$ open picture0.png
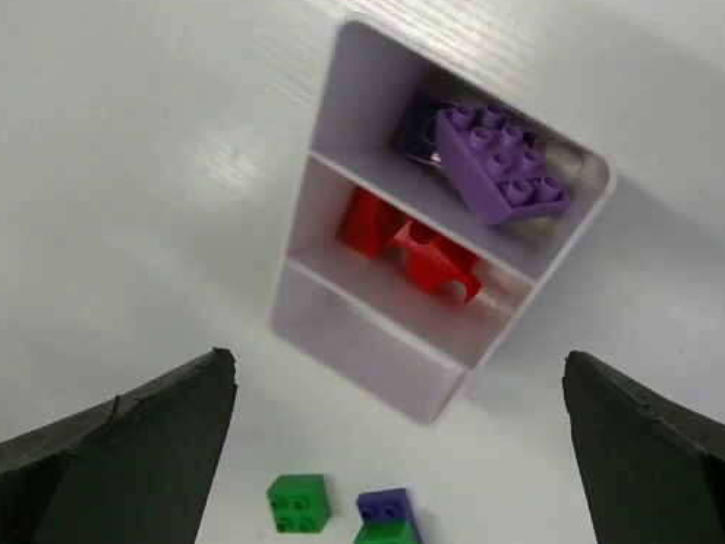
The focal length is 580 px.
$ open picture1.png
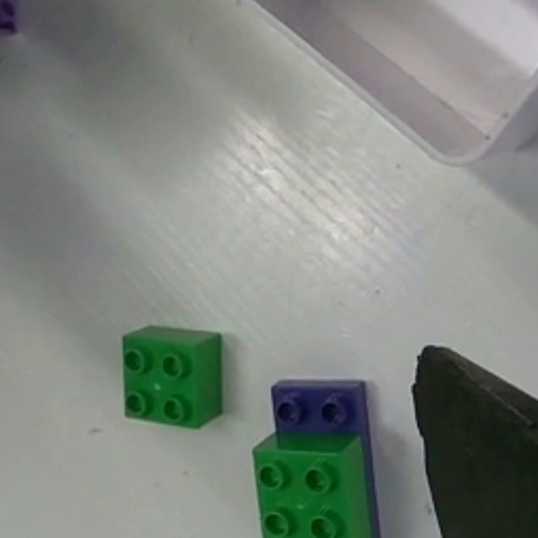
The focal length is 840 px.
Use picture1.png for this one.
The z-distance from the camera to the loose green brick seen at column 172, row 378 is 29.6 cm.
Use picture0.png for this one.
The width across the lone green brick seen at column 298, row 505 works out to 3.7 cm.
